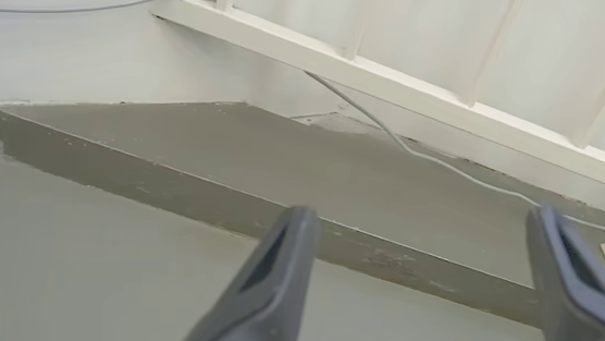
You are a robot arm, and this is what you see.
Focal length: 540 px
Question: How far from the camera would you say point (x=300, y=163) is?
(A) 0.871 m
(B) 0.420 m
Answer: (A)

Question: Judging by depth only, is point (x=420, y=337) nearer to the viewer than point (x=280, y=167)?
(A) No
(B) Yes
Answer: (B)

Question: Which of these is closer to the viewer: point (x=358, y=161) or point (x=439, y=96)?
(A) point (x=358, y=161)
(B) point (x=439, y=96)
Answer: (B)

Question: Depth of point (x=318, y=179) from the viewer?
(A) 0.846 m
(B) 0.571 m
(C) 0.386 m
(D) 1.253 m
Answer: (A)

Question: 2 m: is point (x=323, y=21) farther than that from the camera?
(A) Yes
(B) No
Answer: (B)

